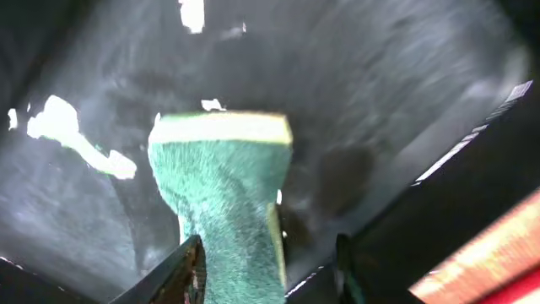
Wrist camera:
the green sponge seen at column 224, row 194 distance from lens ... 129 millimetres
distance from camera to pixel column 22, row 188 ... 135 millimetres
sensor-to-pixel column 234, row 78 distance ... 122 millimetres
estimated depth of pixel column 400, row 131 ... 134 millimetres
pixel column 372, row 46 range from camera ... 120 millimetres
